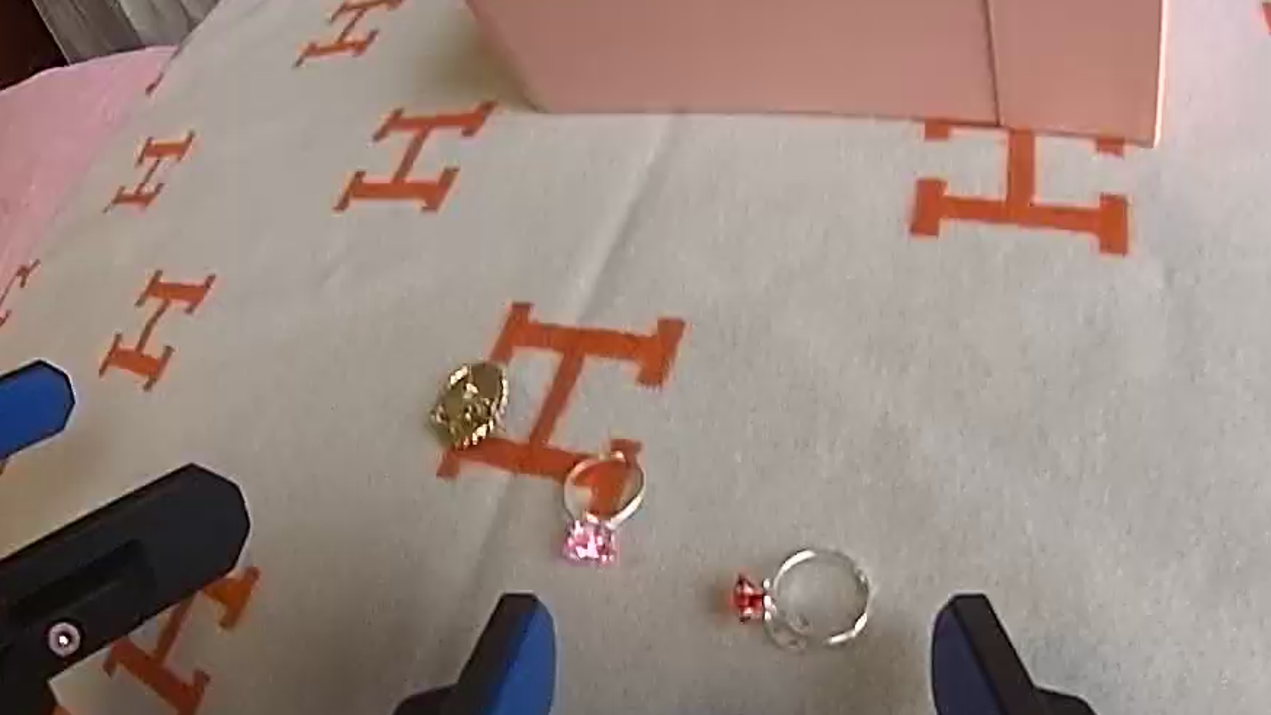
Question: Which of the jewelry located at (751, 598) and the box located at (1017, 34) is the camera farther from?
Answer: My answer is the box.

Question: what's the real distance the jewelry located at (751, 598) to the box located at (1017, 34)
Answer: The distance is about 12.0 cm.

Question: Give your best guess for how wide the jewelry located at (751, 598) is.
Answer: It measures about 2.3 cm.

